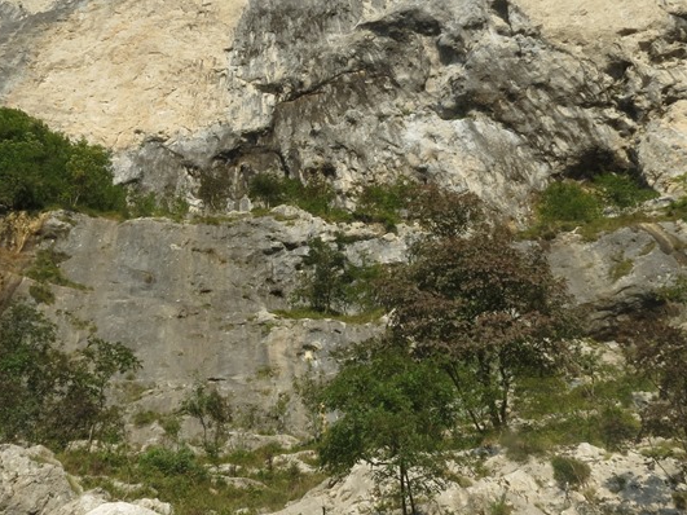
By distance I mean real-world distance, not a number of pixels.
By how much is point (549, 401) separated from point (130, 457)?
1089 cm

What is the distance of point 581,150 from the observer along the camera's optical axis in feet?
108

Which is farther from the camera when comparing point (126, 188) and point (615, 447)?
point (126, 188)

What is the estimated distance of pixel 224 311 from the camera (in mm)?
24890

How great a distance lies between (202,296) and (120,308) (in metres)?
3.11

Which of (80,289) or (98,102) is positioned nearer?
(80,289)

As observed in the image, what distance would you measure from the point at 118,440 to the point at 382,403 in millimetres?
11177

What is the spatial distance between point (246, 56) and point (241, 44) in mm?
1226

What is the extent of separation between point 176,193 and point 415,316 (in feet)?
72.3

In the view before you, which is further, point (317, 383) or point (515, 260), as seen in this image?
point (317, 383)

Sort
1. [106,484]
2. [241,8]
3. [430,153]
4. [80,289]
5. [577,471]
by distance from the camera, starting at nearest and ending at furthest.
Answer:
[577,471] → [106,484] → [80,289] → [430,153] → [241,8]

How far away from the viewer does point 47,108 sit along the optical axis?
37777 mm

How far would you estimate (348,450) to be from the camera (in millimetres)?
10186

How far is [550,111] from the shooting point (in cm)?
3368

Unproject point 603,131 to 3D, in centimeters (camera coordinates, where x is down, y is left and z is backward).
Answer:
(-628, -1283, -3308)

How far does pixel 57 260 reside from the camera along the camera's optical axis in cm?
2542

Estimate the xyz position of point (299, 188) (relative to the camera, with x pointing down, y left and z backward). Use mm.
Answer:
(-3625, 2319, -34054)

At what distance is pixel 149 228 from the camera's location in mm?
27336

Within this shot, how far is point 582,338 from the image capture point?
1913 cm

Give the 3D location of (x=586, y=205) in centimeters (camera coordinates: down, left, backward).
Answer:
(-245, -1115, -3090)

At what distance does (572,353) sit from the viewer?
55.2ft

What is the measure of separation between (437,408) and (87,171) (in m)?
25.0

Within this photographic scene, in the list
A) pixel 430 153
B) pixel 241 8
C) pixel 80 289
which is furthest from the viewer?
pixel 241 8
